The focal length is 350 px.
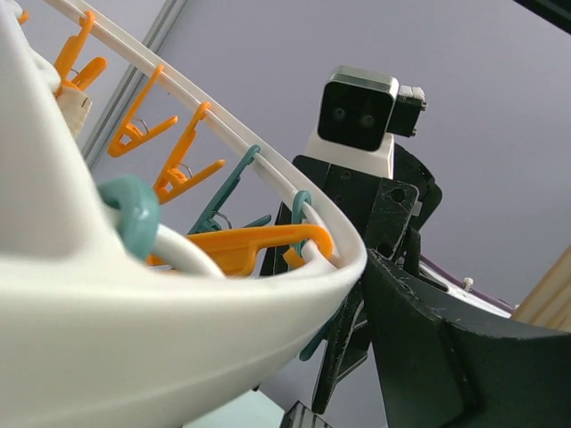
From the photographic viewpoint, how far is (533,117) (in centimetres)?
61.9

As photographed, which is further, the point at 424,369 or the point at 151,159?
the point at 151,159

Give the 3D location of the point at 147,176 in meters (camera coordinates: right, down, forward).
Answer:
(-0.326, -0.083, 0.799)

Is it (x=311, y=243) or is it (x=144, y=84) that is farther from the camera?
(x=144, y=84)

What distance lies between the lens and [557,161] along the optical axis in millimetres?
616

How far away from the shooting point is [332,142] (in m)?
0.216

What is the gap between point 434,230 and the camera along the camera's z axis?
66.5cm

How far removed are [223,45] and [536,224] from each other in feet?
2.314

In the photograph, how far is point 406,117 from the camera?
0.676 feet

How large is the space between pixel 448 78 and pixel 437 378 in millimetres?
685

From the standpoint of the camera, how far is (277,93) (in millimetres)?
714

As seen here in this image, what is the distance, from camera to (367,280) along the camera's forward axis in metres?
0.133

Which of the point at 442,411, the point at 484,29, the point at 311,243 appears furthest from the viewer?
the point at 484,29

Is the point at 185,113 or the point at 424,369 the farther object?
the point at 185,113

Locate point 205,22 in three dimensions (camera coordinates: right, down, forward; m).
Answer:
(-0.180, -0.406, 0.746)

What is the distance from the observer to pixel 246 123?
0.735m

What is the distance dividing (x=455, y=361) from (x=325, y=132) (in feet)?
0.546

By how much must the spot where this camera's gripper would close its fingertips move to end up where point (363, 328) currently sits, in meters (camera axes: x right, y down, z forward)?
(0.035, 0.034, 0.007)

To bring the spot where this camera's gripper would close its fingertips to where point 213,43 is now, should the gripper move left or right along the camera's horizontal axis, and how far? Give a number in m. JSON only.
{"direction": "left", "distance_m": 0.161}

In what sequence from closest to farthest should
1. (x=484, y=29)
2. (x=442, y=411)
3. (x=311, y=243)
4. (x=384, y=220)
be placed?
(x=442, y=411) → (x=311, y=243) → (x=384, y=220) → (x=484, y=29)

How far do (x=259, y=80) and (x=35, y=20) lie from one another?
37.9cm

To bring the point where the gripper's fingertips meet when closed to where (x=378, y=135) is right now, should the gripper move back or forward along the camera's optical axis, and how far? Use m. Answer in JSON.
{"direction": "forward", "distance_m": 0.056}

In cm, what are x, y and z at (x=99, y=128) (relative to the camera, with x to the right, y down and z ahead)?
(-42.8, -18.9, 78.3)

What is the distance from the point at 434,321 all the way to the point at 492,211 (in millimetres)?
661

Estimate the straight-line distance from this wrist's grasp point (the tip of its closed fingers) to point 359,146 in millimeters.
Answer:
96

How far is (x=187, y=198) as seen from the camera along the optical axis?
791 mm

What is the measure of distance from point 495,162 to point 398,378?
650 millimetres
